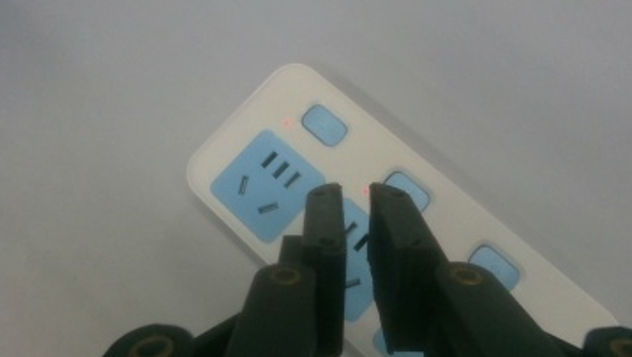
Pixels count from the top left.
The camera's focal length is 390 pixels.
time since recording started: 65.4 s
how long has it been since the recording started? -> it's been 65.4 seconds since the recording started.
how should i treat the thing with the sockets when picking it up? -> keep it dry and grip the casing
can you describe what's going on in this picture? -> a white power strip with blue socket panels and blue buttons lies diagonally on a plain pale grey surface. dark gripper fingers reach in from the bottom of the frame, partly covering it. the image is a bit soft and there's not much else around.
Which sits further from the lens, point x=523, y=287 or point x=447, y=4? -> point x=447, y=4
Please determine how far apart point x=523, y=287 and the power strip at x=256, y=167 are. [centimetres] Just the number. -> 10.9
